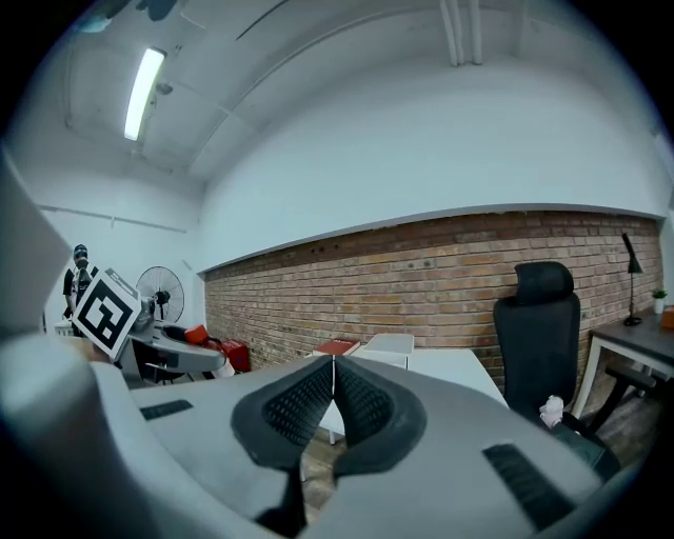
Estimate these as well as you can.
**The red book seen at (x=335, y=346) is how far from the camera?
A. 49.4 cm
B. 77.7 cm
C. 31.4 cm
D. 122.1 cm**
B.

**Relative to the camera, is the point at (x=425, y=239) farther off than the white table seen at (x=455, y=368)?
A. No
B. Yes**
B.

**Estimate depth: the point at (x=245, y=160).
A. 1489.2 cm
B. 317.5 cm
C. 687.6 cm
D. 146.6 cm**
D.

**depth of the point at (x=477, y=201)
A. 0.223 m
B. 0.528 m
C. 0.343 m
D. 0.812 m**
B.

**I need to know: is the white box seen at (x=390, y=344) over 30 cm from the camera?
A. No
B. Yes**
B.

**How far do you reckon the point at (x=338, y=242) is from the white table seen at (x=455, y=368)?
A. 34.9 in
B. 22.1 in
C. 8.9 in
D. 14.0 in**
A.

